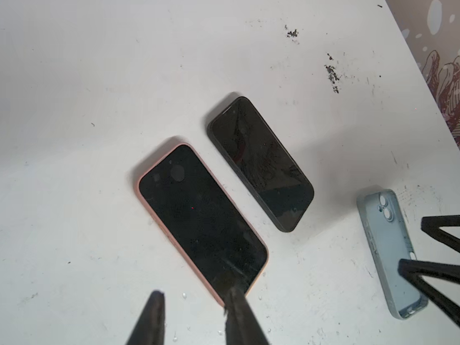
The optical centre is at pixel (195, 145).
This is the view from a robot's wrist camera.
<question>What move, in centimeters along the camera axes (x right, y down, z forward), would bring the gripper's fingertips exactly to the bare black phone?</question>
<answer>(7.9, -2.7, 23.5)</answer>
